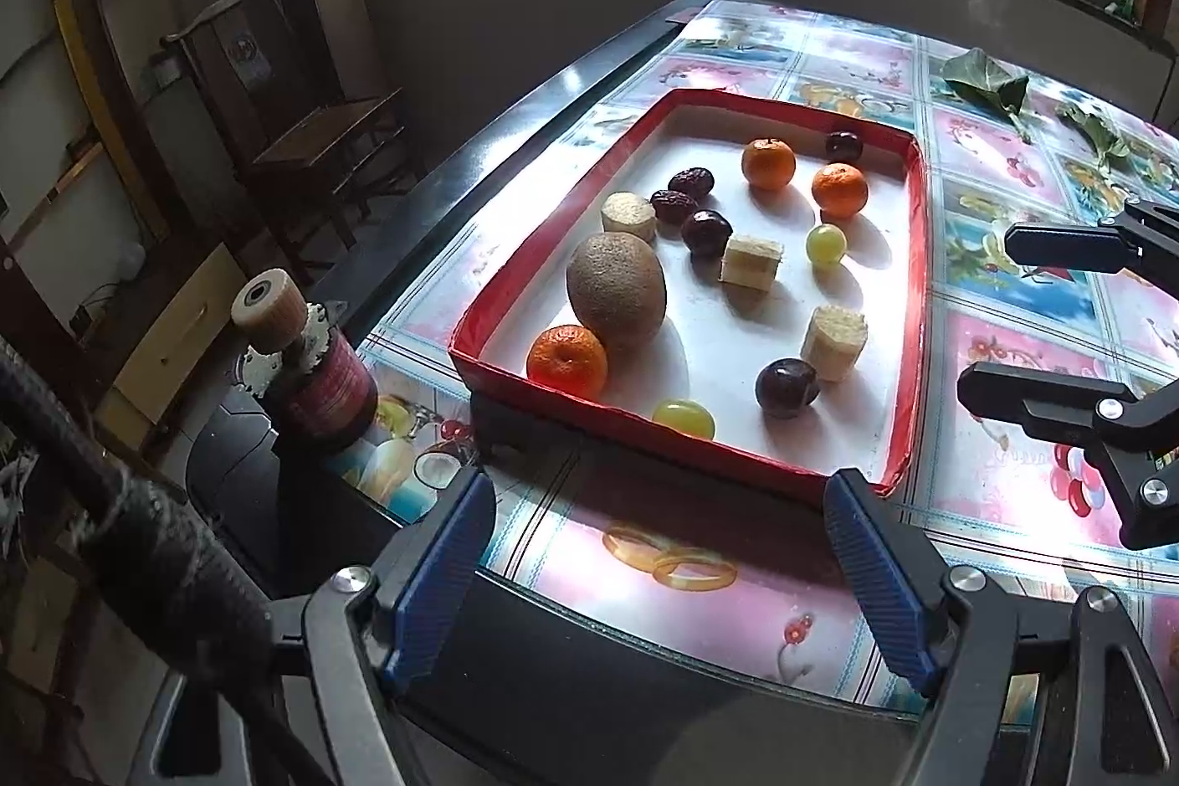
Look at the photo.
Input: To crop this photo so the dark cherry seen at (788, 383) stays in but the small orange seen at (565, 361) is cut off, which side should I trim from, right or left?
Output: Left.
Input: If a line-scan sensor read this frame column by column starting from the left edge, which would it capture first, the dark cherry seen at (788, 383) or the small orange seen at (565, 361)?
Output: The small orange.
